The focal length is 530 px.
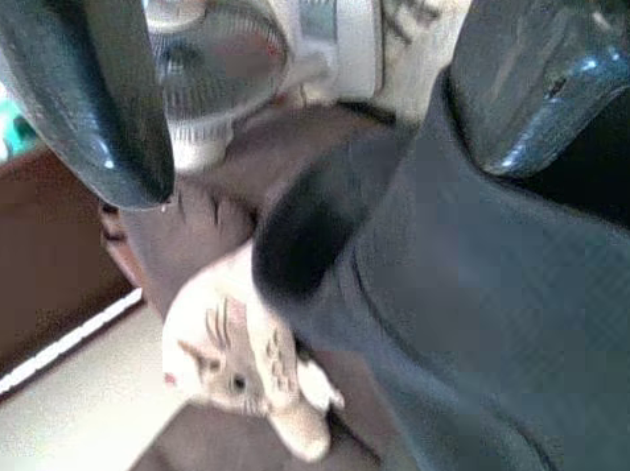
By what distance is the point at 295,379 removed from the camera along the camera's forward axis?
0.88 m

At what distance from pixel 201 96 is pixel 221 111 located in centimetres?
4.6

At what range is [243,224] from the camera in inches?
31.63

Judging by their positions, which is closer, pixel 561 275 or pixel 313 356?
pixel 561 275

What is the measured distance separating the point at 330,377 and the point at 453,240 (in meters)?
0.80

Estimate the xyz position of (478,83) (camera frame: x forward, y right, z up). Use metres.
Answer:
(0.082, 0.025, 0.023)

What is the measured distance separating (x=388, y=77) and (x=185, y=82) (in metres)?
0.42

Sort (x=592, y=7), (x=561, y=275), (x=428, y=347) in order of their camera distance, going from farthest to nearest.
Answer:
1. (x=428, y=347)
2. (x=561, y=275)
3. (x=592, y=7)

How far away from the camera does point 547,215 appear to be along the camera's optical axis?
0.264ft

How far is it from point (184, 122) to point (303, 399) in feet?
1.65

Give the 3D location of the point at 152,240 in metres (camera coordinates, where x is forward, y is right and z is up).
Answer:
(0.821, -0.256, -0.007)

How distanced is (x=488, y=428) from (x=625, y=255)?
4.4 centimetres

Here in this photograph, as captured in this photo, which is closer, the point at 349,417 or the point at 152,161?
the point at 152,161

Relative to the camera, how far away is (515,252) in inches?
3.42

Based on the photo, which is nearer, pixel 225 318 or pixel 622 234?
pixel 622 234

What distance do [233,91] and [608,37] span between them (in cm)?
73.6

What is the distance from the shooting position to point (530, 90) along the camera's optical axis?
0.07 meters

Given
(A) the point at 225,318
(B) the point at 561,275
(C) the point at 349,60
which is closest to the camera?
(B) the point at 561,275

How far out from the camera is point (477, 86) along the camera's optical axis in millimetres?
82

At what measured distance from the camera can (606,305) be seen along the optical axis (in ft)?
0.27

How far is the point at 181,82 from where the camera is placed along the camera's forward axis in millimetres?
762

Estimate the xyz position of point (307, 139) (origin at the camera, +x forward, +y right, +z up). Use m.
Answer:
(0.895, -0.015, 0.163)

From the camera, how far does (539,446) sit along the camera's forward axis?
0.10m
